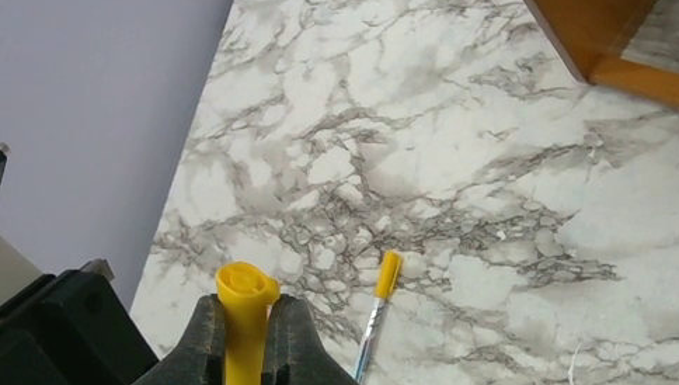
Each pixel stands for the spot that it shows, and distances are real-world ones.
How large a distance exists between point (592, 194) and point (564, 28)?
11.7cm

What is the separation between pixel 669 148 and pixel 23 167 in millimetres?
639

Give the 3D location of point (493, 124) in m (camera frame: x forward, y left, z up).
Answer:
(0.522, -0.126, 0.055)

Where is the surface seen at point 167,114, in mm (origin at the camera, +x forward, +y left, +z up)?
(830, 238, 107)

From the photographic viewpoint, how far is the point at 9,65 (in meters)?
0.667

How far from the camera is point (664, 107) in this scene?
444mm

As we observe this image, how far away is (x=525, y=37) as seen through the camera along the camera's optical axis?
536 mm

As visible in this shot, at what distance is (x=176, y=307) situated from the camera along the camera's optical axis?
0.687 m

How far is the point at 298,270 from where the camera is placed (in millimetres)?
594

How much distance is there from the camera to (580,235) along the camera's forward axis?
444 millimetres

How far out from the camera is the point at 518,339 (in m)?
0.441

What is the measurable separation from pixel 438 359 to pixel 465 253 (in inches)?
3.37

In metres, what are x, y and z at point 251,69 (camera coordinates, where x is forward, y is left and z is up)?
(0.766, 0.111, 0.153)

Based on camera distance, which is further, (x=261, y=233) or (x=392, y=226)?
(x=261, y=233)

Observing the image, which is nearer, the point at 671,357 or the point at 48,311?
the point at 48,311

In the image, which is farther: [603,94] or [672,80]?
[603,94]

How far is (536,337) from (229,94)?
49.5 cm

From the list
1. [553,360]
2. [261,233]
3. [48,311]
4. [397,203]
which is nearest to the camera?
[48,311]

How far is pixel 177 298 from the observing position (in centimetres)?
69.0

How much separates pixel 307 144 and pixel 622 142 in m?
0.308

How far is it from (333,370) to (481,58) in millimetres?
497

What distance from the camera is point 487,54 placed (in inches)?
21.80

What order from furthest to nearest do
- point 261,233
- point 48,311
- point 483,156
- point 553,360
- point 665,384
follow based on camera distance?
point 261,233
point 483,156
point 553,360
point 665,384
point 48,311
